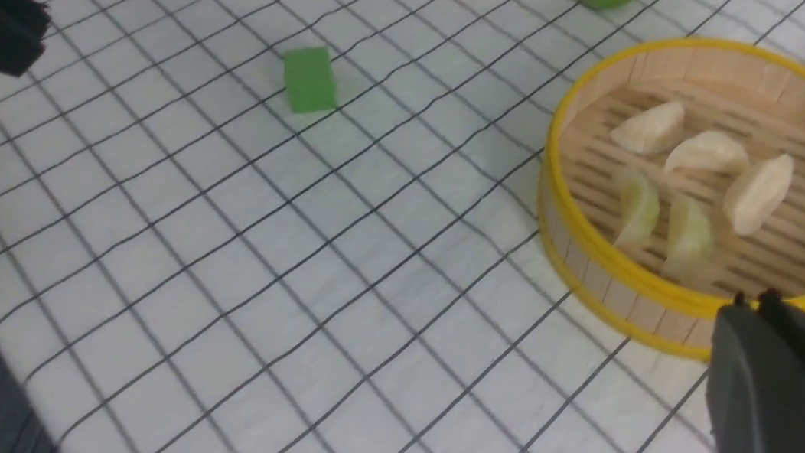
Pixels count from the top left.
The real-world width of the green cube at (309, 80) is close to 1.4 inches.
